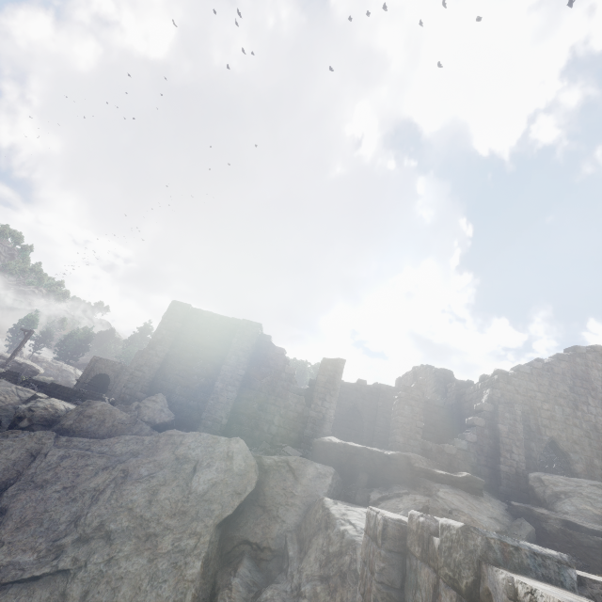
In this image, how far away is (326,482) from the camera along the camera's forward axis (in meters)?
10.7

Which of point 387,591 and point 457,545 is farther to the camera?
point 387,591

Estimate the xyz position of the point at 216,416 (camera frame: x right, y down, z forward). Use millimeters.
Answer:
(-4407, 6032, 15758)

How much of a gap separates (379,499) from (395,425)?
6369mm

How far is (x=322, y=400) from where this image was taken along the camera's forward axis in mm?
16391

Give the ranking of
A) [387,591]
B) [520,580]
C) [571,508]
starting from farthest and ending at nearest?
[571,508] > [387,591] > [520,580]

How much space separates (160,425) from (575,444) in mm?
21348

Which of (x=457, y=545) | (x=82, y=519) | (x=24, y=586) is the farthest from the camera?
(x=82, y=519)

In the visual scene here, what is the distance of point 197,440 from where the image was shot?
11461 millimetres

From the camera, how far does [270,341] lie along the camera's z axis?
18172 mm

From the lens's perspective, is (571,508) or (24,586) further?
(571,508)

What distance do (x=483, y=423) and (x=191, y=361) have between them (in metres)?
16.6

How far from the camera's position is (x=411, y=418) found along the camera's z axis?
635 inches

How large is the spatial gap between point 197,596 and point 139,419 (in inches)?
306

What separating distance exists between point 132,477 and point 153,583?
3.48m

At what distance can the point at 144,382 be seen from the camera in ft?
54.1

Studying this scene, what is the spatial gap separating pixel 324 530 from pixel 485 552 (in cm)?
726

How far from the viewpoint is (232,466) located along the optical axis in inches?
415

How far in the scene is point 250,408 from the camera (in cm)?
1628

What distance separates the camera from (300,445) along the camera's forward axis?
1559 cm

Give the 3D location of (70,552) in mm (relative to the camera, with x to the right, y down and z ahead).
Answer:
(-6581, 7171, 8578)

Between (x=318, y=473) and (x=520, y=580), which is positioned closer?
(x=520, y=580)

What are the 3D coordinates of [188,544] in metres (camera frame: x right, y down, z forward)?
(-3.19, 6.91, 8.55)
